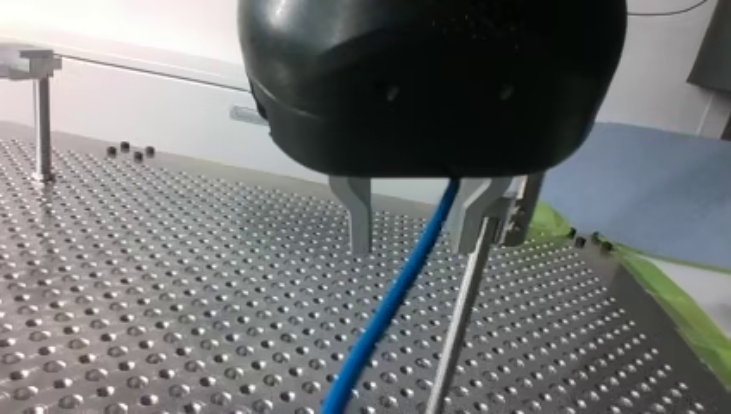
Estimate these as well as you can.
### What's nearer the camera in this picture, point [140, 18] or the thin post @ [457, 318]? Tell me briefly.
Looks like the thin post @ [457, 318].

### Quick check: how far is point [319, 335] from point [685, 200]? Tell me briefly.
Just about 72.6 centimetres.

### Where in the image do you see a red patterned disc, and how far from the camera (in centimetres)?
I don't see any red patterned disc in this image.

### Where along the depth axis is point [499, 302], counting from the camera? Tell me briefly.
Roughly 40.3 centimetres from the viewpoint.

